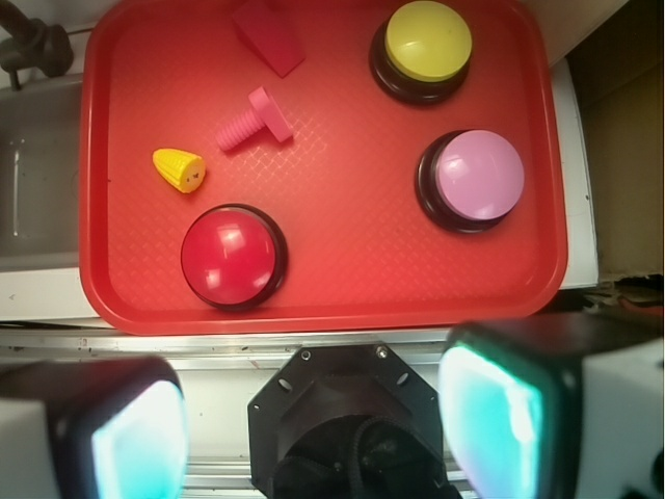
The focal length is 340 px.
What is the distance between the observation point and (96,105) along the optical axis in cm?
28.2

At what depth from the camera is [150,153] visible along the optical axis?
11.44 inches

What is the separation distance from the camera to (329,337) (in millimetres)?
284

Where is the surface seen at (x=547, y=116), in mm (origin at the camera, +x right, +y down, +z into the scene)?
(207, -123, 292)

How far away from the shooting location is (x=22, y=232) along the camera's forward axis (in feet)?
0.965

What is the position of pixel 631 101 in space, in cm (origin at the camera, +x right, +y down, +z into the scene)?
(26.2, -12.7, 25.3)

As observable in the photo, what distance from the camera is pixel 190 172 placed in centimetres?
26.8

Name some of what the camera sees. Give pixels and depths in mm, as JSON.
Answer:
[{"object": "small yellow corn cob", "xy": [179, 169], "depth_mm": 261}, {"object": "red tray", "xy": [343, 282], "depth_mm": 290}, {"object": "pink screw toy", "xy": [255, 119], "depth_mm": 269}, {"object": "larger red-topped button", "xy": [231, 257], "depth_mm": 256}, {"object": "yellow button", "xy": [426, 47], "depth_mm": 267}, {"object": "red wedge", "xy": [268, 35], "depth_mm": 283}]

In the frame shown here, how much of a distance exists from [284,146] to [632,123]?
11.54 inches

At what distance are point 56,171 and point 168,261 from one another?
0.139m

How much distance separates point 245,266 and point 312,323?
7.2 centimetres

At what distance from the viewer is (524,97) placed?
30.1 cm

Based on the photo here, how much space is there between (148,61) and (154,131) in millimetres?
66

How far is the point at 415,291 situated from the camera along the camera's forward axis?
0.291 metres

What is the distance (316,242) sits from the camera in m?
0.291
